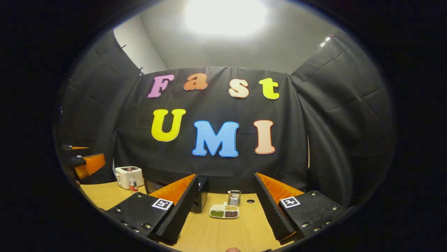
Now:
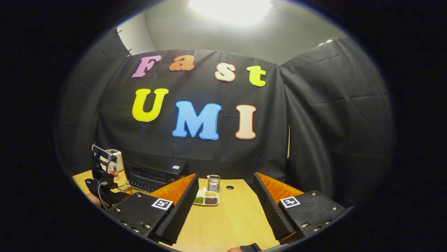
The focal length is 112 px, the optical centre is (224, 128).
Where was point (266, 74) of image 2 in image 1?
[279, 86]
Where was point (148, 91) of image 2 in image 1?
[166, 111]
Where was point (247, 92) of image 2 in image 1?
[262, 107]
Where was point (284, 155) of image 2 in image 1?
[305, 165]
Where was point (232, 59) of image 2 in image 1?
[243, 74]
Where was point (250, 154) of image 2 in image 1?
[271, 168]
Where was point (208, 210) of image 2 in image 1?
[228, 222]
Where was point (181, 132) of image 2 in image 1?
[201, 151]
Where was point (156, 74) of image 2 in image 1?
[171, 94]
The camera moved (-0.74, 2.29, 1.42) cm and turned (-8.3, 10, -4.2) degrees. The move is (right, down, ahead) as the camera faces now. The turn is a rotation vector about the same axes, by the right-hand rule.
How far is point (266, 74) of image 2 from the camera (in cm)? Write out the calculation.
Match in image 1: (279, 86)
Lens distortion: too large to triangulate
Depth ~ 91.9 cm
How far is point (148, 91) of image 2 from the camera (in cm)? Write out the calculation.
Match in image 1: (166, 111)
Lens distortion: too large to triangulate
Depth ~ 74.4 cm
